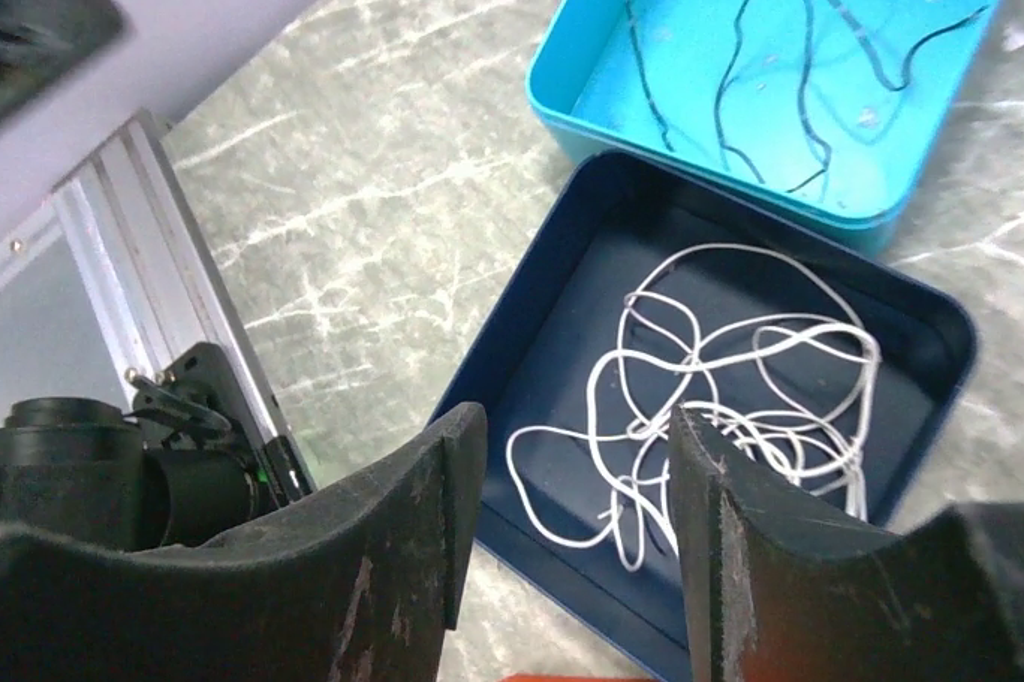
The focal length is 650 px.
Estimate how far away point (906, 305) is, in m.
0.273
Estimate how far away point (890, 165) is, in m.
0.311
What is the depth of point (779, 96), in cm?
33.4
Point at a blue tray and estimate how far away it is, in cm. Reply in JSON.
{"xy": [878, 126], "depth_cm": 31.6}
